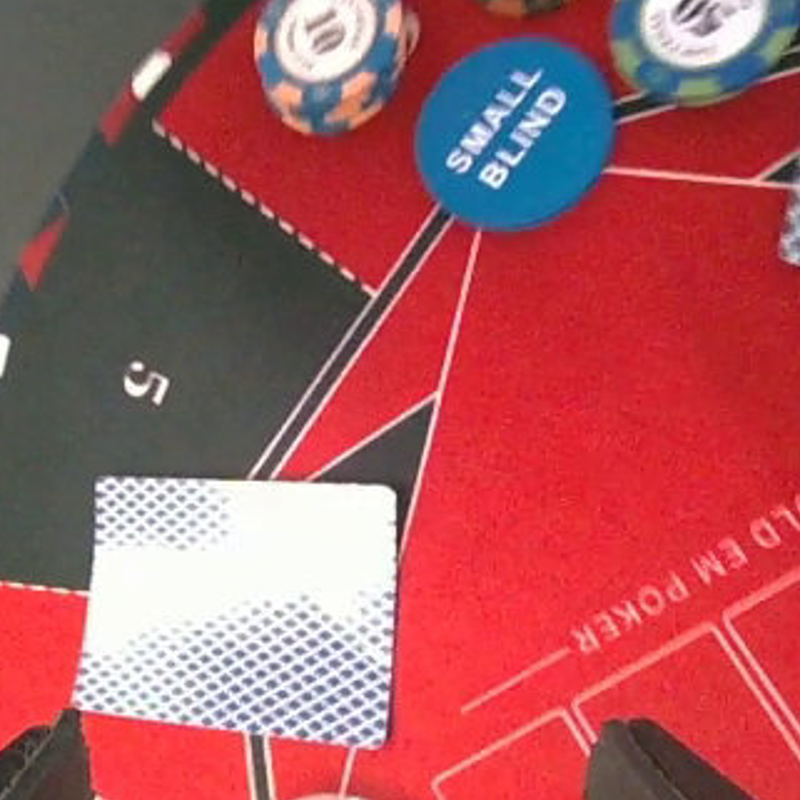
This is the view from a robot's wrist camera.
**Question:** left or right: which way does the blue small-blind disc go to reach the dealt card?
**Answer:** left

**Question:** On the screen, which way vertically is the dealt card from the blue small-blind disc? Up or down?
**Answer:** down

